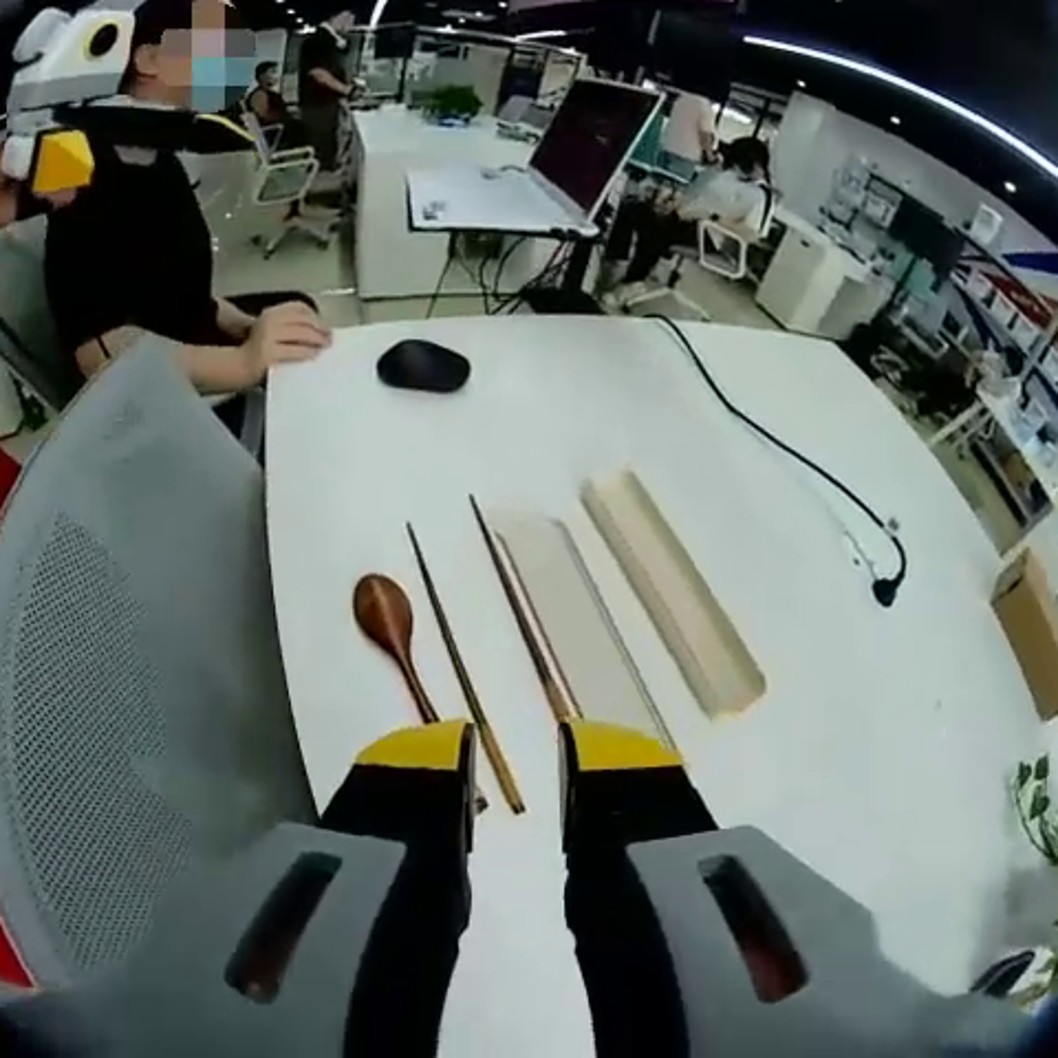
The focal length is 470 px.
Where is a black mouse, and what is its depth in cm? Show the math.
Position in the image: (411, 364)
Opposite edges: (380, 360), (468, 370)
Apparent size = sqrt((468 - 380)^2 + (370 - 360)^2) = 89 px
Real size ≈ 9.4 cm
Depth = focal length * real size / apparent size = 470 * 9.4 / 89 = 49.6 cm
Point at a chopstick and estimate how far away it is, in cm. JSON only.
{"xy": [470, 695], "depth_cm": 29.6}
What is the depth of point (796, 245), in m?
2.530
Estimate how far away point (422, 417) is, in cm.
45.1
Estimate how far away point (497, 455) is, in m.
0.436
